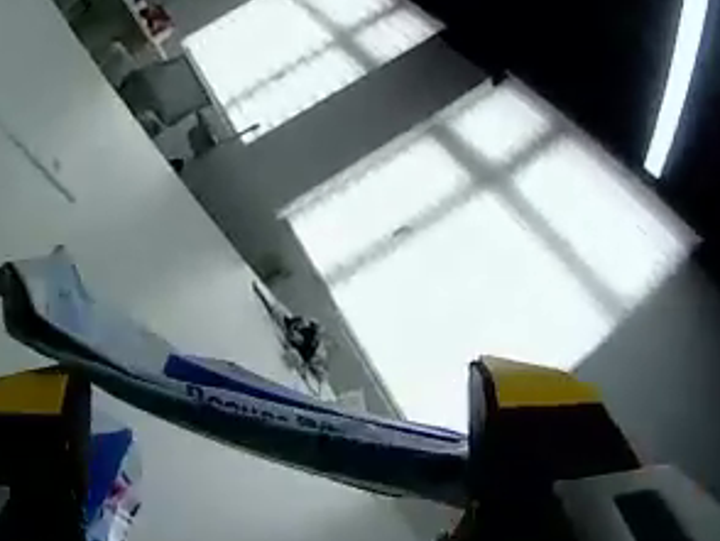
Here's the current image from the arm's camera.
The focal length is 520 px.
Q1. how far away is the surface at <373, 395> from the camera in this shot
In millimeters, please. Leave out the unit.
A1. 2524

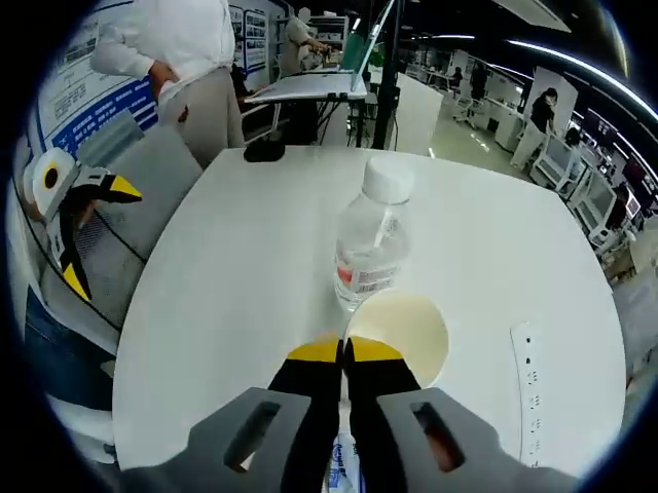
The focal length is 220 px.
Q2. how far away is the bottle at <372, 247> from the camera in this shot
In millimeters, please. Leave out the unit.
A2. 145

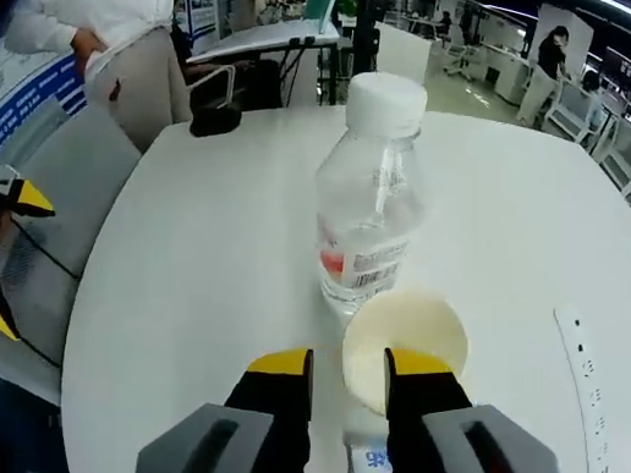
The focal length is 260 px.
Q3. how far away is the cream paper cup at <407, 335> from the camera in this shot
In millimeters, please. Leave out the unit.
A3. 121

